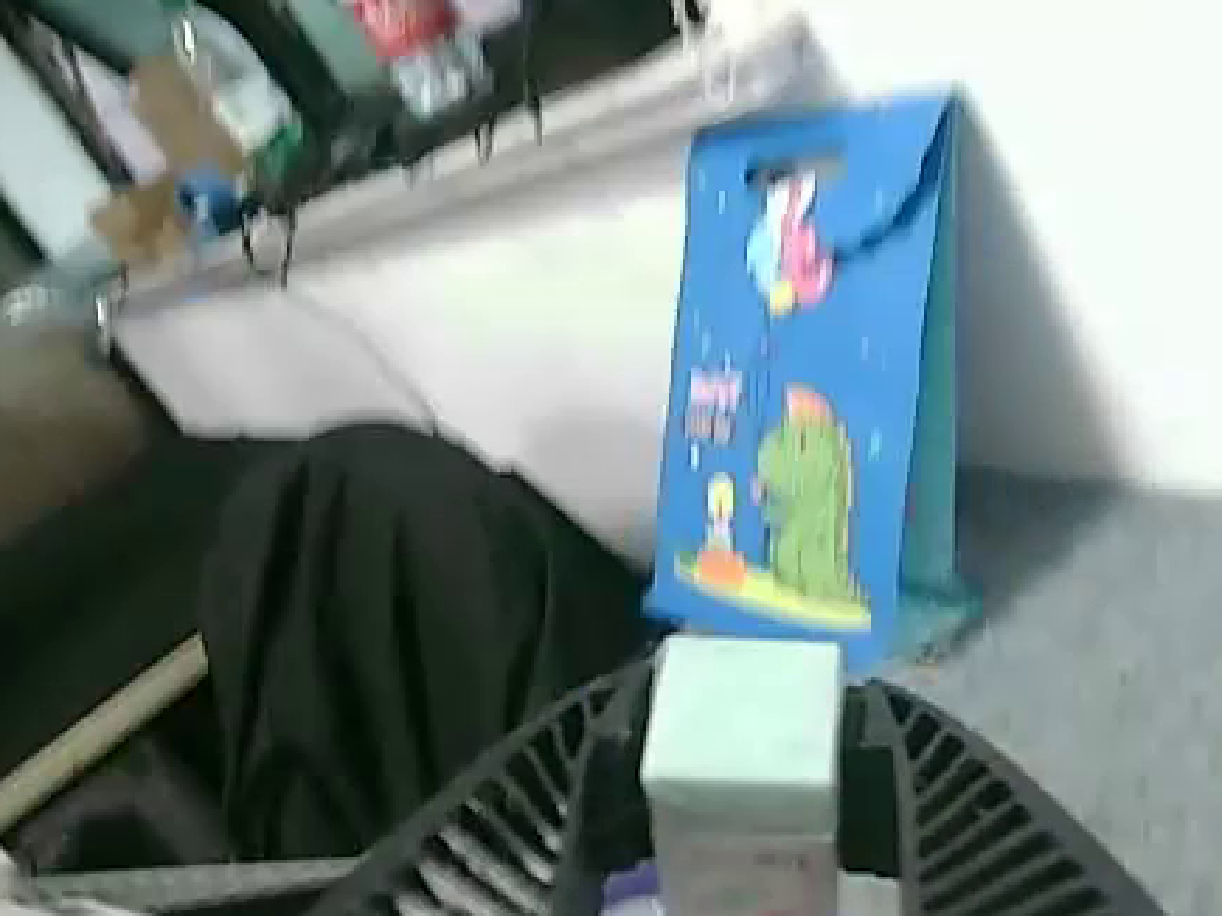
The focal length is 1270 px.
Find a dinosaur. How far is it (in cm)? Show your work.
Location: (807, 507)
Edges: (798, 388), (813, 596)
Apparent size = sqrt((813 - 798)^2 + (596 - 388)^2) = 209 px
Actual size: about 10.2 cm
Distance from the camera = focal length * actual size / apparent size = 1270 * 10.2 / 209 = 62.0 cm
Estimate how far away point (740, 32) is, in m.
0.64
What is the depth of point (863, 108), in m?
0.60
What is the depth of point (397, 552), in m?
0.86
